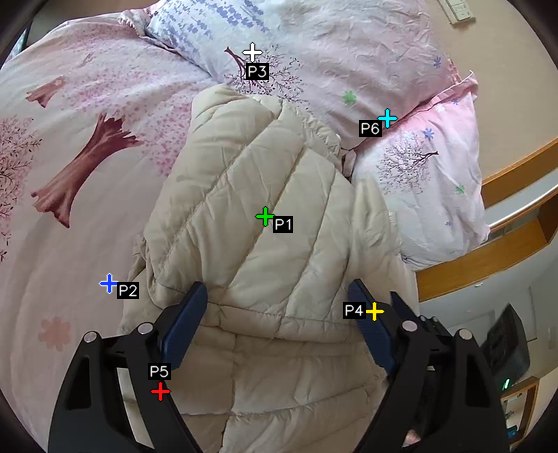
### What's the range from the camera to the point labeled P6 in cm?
30.5

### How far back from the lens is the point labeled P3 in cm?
19.5

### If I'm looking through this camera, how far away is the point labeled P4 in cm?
8.4

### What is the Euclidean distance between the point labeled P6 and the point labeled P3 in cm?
24.7

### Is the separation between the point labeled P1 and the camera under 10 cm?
no

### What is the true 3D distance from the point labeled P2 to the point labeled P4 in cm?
14.3

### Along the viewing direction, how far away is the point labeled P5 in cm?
4.1

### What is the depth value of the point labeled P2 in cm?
9.4

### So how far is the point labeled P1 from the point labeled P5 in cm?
11.8

